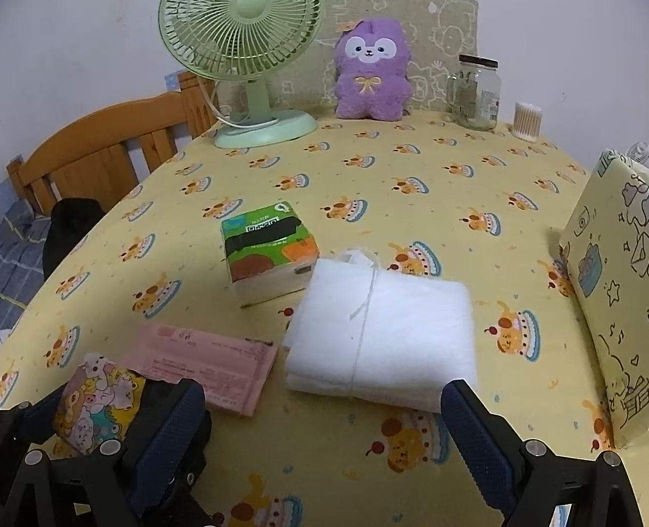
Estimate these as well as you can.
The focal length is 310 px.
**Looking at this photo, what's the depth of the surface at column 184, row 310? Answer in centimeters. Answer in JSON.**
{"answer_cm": 18.1}

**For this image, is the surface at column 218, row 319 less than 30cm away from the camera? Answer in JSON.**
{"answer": true}

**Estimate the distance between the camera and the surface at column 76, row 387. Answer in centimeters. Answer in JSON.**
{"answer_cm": 10.7}

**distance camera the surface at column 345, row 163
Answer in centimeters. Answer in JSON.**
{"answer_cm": 34.0}

